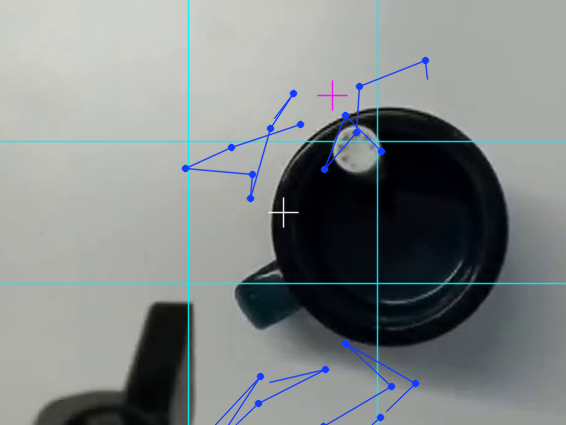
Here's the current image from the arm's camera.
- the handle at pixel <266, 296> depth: 41.7 centimetres
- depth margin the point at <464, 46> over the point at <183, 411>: 34.7 centimetres
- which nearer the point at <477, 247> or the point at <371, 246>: the point at <477, 247>
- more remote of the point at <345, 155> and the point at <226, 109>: the point at <226, 109>
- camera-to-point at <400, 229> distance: 47.4 centimetres
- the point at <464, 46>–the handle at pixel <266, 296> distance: 17.5 centimetres
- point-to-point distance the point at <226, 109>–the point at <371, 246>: 11.0 centimetres
